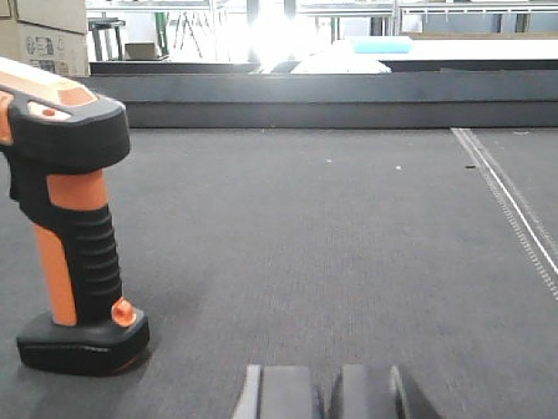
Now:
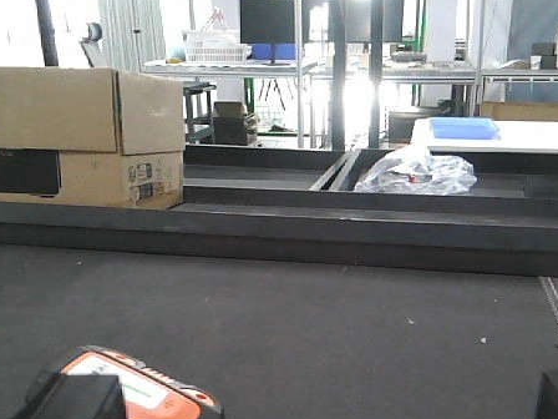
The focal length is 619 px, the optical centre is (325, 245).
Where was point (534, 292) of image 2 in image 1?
[446, 137]
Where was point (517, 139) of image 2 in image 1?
[434, 53]
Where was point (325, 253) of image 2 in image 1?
[242, 117]
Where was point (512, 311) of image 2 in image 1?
[426, 149]
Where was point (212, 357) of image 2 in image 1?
[126, 190]
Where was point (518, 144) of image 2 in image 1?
[434, 55]
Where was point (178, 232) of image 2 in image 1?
hidden
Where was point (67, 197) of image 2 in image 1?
out of view
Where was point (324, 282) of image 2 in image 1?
[242, 140]
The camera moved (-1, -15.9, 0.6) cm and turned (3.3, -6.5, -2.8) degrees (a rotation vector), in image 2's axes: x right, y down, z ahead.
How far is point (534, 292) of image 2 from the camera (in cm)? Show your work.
Same point in image 1: (446, 137)
Lens distortion: small
Without the rotation = (446, 137) rotated by (-3.3, 6.5, 2.8) degrees = (524, 179)
Parallax in y = 179 - 292 = -113 px
Pixels from centre = 179 - 245 = -66 px
Depth = (focal length × move down - pixels from centre × move ahead) / parallax = (619 × (-15.9) - (-66) × 0.6) / (-113) = (-9842.1 - (-39.6)) / (-113) = -9802.5 / (-113) = 86.7 cm
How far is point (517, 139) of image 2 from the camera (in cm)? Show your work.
Same point in image 1: (434, 53)
Lens distortion: small
Without the rotation = (434, 53) rotated by (-3.3, 6.5, 2.8) degrees = (514, 94)
Parallax in y = 94 - 139 = -45 px
Pixels from centre = 94 - 245 = -151 px
Depth = (focal length × move down - pixels from centre × move ahead) / parallax = (619 × (-15.9) - (-151) × 0.6) / (-45) = (-9842.1 - (-90.6)) / (-45) = -9751.5 / (-45) = 216.7 cm
